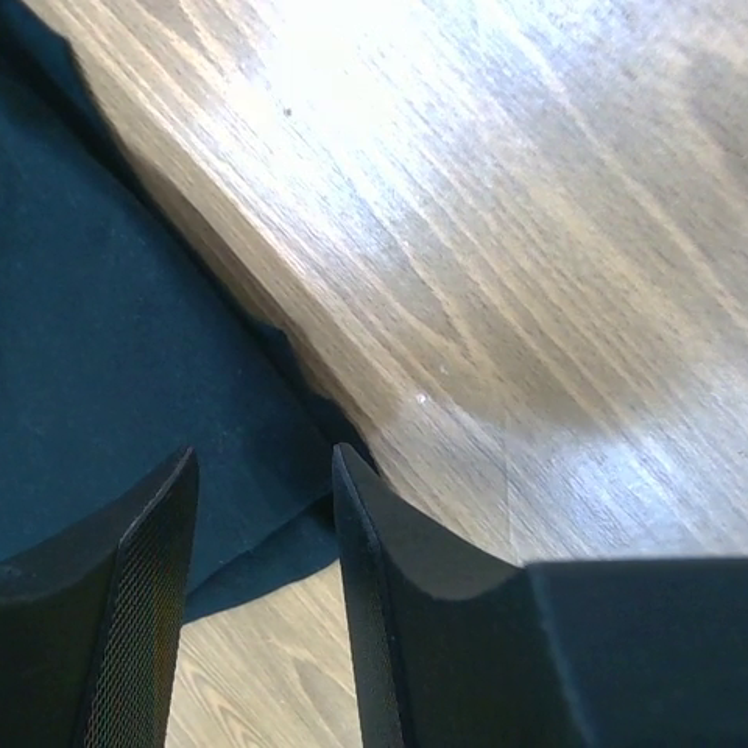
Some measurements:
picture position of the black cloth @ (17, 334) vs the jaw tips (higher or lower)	Higher.
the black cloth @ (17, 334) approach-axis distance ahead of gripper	9 cm.
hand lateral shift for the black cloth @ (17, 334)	Left: 10 cm.
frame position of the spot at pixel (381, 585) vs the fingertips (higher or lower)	Lower.
